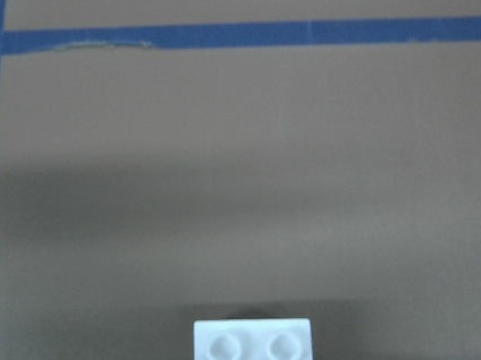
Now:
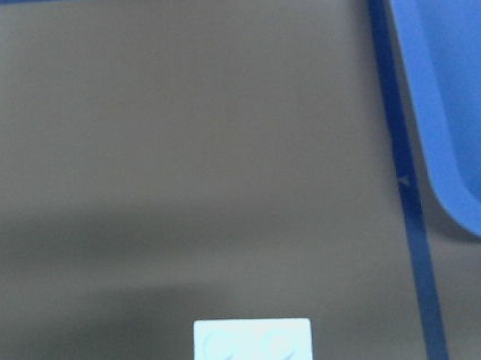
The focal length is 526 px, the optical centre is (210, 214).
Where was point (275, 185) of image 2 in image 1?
out of view
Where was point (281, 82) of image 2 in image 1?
out of view
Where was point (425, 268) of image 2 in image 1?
out of view
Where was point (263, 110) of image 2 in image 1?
out of view
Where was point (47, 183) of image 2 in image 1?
out of view
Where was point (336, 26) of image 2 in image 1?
out of view
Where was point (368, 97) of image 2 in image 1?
out of view
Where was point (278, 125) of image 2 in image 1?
out of view
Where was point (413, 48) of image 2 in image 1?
out of view
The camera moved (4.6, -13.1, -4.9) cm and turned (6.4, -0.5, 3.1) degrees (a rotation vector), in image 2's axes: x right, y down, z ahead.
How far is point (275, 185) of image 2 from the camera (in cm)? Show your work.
In image 1: out of view, so can't triangulate
Depth by eye ≈ 28.0 cm
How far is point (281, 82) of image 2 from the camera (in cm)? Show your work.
In image 1: out of view, so can't triangulate
Depth by eye ≈ 30.0 cm
